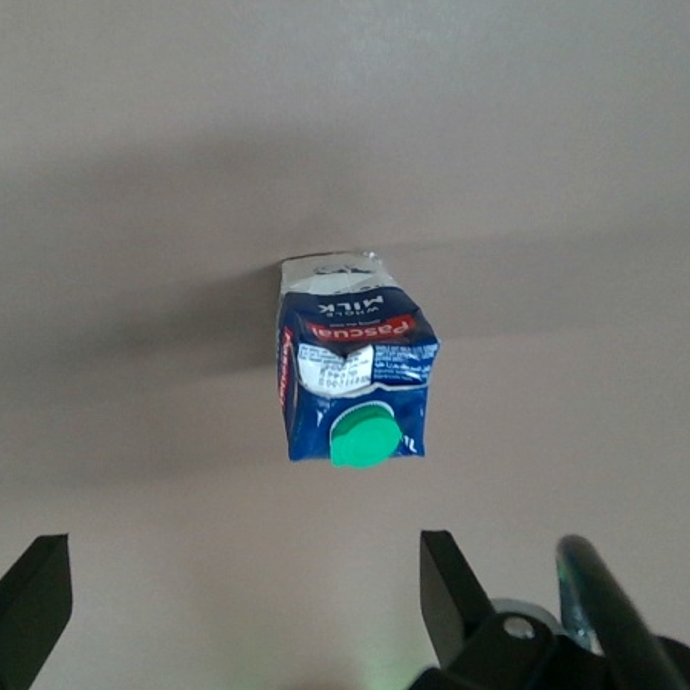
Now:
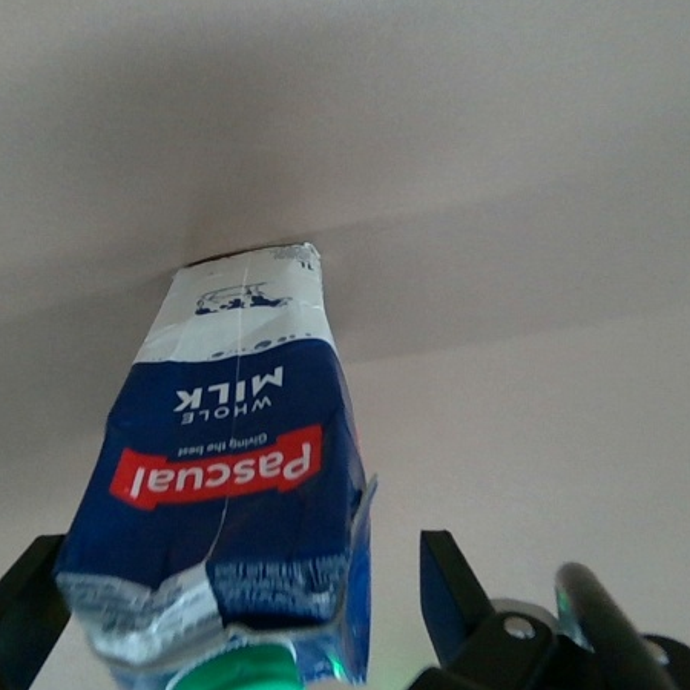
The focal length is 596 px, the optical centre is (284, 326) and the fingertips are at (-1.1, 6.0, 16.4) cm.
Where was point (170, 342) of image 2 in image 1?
[305, 285]
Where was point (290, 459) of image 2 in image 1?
[395, 327]
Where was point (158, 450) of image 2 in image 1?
[319, 323]
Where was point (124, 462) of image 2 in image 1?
[307, 325]
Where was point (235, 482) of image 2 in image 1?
[367, 335]
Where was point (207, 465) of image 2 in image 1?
[349, 329]
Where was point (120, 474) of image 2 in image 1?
[307, 329]
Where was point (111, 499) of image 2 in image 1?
[308, 335]
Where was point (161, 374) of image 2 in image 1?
[308, 299]
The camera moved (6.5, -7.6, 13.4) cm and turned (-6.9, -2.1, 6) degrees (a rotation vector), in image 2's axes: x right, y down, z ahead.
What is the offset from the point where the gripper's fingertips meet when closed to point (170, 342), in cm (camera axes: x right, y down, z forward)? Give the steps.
Same point in image 1: (305, 285)
Lens distortion: small
With the camera's turn undone = (305, 285) rotated by (6.9, 2.1, -6) degrees = (319, 209)
Parallax in x = 319 - 170 = 149 px
Pixels from centre = 319 - 284 = 35 px
Depth = (focal length * move right - pixels from centre * move ahead) / parallax = (596 * 6.5 - 35 * 13.4) / 149 = (3874 - 469) / 149 = 3405 / 149 = 22.9 cm
Right of the camera = (x - centre x) * depth / focal length = (170 - 284) * 22.9 / 596 = -4.4 cm
Down from the camera = (y - centre y) * depth / focal length = (342 - 326) * 22.9 / 596 = 0.6 cm
Offset = (right, down, depth) - fingertips = (-4.4, 0.6, 22.9) - (-1.1, 6.0, 16.4) = (-3.3, -5.4, 6.5) cm
Would closing now pinch that exact spot? no
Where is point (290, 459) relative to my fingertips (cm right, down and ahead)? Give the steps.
Same point in image 1: (395, 327)
Lens distortion: small
With the camera's turn undone = (395, 327) rotated by (6.9, 2.1, -6) degrees = (414, 242)
Parallax in y = 242 - 459 = -217 px
Pixels from centre = 242 - 326 = -84 px
Depth = (focal length * move down - pixels from centre * move ahead) / parallax = (596 * (-7.6) - (-84) * 13.4) / (-217) = (-4529.6 - (-1125.6)) / (-217) = -3404 / (-217) = 15.7 cm
Right of the camera = (x - centre x) * depth / focal length = (290 - 284) * 15.7 / 596 = 0.2 cm
Down from the camera = (y - centre y) * depth / focal length = (459 - 326) * 15.7 / 596 = 3.5 cm
Offset = (right, down, depth) - fingertips = (0.2, 3.5, 15.7) - (-1.1, 6.0, 16.4) = (1.3, -2.5, -0.7) cm
Would closing now pinch that exact spot? no
